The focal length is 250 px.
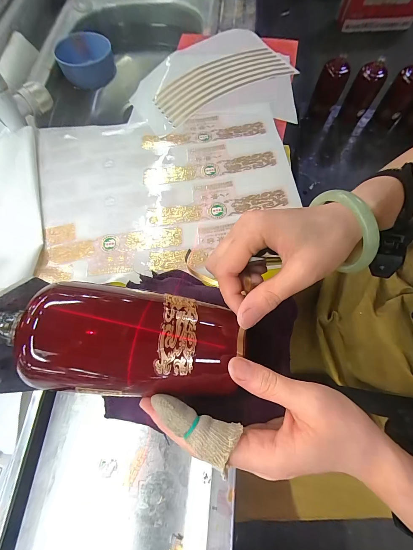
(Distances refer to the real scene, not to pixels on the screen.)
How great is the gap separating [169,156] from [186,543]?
446mm

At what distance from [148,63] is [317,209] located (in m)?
0.637

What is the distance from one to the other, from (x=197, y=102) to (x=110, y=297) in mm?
386

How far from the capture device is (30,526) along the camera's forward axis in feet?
0.792

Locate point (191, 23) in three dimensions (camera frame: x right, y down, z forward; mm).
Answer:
(-33, -568, 575)

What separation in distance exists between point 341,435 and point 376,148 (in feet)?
3.468

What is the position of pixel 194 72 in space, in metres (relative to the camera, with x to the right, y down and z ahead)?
(-0.021, -0.359, 0.451)

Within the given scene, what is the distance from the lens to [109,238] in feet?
1.107

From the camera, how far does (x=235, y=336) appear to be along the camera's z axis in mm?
206

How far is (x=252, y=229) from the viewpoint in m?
0.190

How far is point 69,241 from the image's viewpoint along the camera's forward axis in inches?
13.40

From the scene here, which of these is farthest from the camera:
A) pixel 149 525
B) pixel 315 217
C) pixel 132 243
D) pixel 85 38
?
pixel 85 38

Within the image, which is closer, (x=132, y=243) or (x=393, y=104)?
(x=132, y=243)

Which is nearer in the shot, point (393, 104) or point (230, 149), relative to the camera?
point (230, 149)

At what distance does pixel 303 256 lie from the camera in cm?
18.3

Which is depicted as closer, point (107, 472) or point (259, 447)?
point (259, 447)

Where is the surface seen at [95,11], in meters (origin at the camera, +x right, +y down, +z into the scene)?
(-0.231, -0.548, 0.528)

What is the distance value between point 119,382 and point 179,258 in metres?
0.171

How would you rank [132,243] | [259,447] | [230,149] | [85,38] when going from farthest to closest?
[85,38] > [230,149] > [132,243] > [259,447]

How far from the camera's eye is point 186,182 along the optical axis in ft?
1.183

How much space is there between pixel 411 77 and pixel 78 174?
1.060m

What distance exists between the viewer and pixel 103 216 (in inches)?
13.78

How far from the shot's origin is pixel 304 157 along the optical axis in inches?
34.52
